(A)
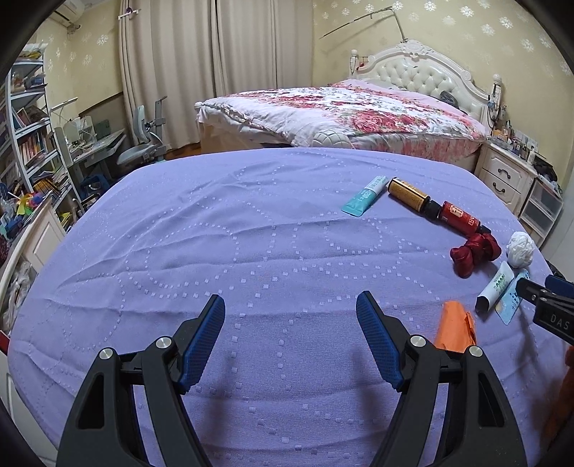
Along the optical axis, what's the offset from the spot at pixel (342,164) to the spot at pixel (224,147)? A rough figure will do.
~101 centimetres
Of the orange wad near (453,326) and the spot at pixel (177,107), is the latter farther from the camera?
yes
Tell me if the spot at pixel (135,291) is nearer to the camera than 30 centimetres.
yes
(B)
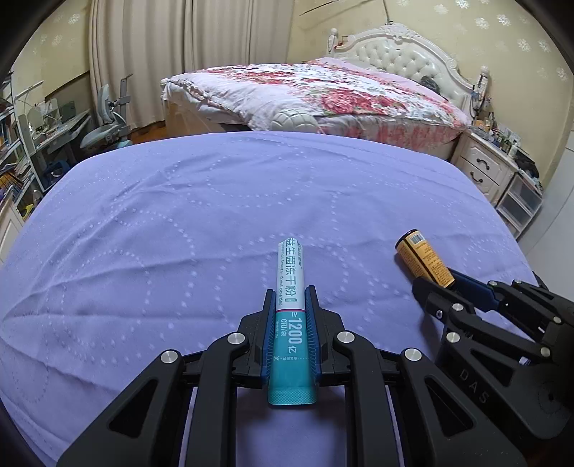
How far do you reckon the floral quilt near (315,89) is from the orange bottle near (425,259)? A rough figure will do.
~58 centimetres
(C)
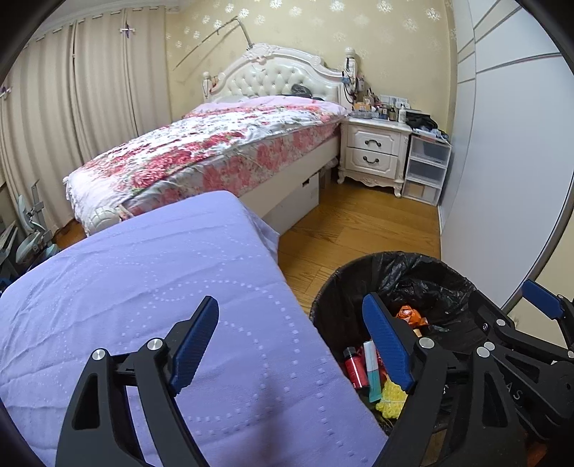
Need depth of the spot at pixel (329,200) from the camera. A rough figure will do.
~156 centimetres
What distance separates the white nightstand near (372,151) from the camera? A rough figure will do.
~146 centimetres
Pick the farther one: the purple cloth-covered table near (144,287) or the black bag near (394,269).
the black bag
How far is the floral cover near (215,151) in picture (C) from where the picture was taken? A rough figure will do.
~67 centimetres
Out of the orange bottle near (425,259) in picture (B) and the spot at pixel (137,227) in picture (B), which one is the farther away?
the spot at pixel (137,227) in picture (B)
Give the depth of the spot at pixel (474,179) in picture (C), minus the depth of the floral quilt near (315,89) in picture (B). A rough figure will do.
19 centimetres
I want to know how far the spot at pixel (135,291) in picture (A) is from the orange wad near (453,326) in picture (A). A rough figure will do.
~26 centimetres
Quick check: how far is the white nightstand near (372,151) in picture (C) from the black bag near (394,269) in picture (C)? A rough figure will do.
~142 centimetres
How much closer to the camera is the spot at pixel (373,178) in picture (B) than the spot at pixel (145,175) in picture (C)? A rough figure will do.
27 centimetres
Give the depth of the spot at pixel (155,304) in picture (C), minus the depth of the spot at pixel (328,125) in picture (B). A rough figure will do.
-27 centimetres
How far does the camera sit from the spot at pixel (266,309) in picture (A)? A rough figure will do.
~15 centimetres
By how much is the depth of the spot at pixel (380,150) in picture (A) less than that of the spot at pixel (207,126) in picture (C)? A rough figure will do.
47 centimetres
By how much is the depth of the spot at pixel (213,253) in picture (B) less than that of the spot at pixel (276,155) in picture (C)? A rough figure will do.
78 centimetres
